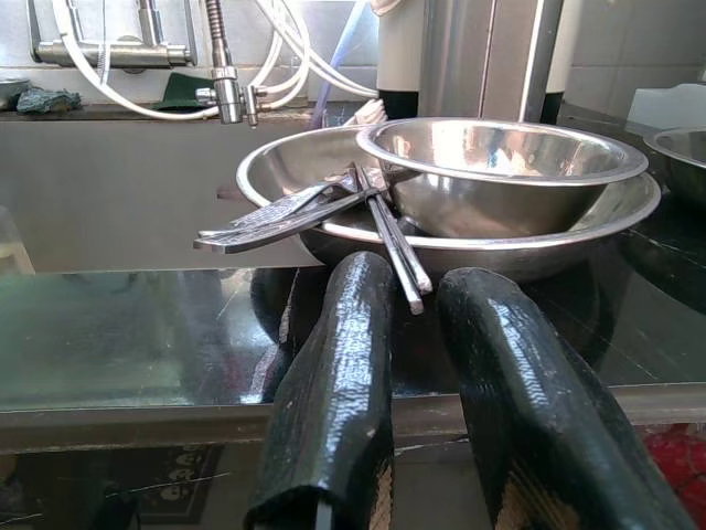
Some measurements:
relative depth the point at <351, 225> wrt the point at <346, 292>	98 mm
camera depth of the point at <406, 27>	444 mm
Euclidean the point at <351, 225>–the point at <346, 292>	100 mm
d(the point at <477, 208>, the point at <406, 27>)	333 mm
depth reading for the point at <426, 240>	153 mm
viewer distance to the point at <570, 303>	162 mm
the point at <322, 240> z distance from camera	172 mm
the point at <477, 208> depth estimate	185 mm
